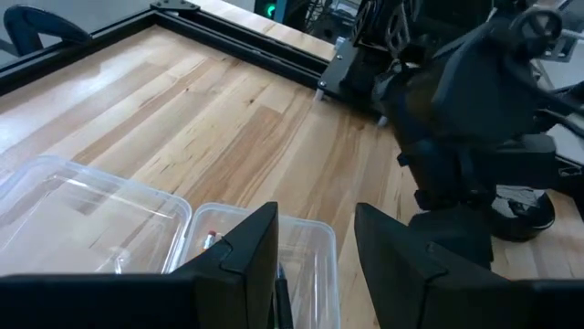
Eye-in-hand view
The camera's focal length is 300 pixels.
* **the box near <307, 249> forward separation from the gripper tips along the gripper's axis (millimeters):** 149
* **Wrist image vertical direction from the tool axis for the box near <307, 249>:** down
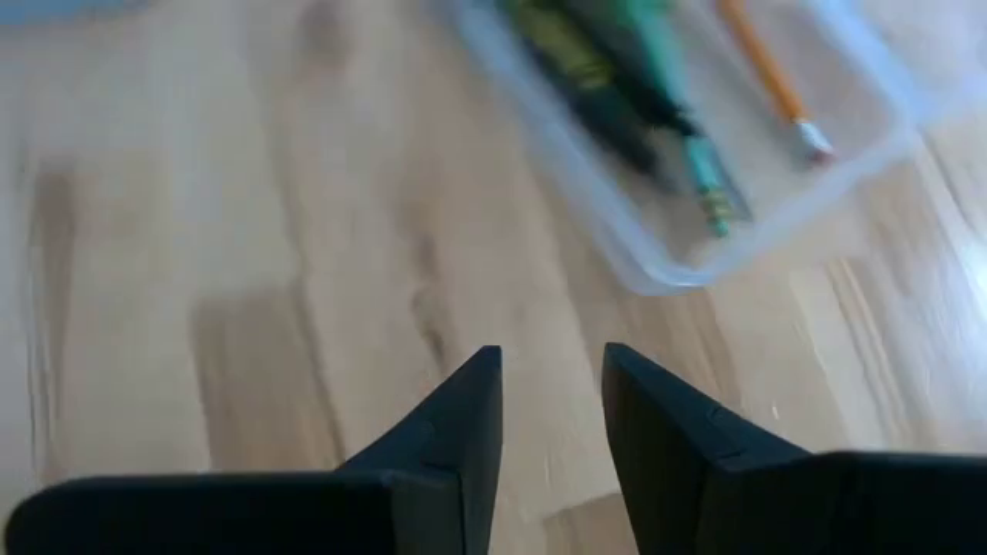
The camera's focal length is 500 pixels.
* **the orange pencil forward separation from the gripper tips along the gripper's axis (millimeters):** 116
* **Wrist image vertical direction from the tool axis for the orange pencil:** up
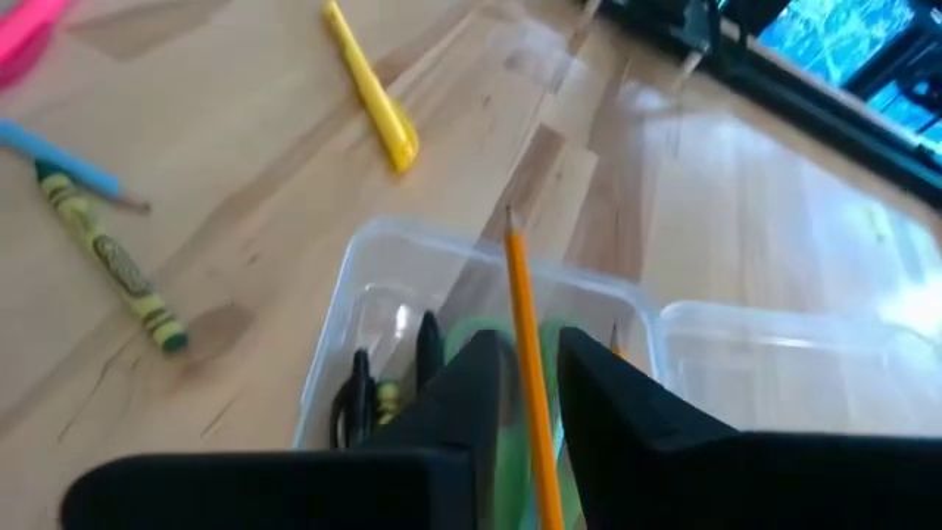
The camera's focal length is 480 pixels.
* **the light blue pencil forward separation from the gripper tips along the gripper's axis (millimeters):** 88
* **Wrist image vertical direction from the tool axis for the light blue pencil:** up
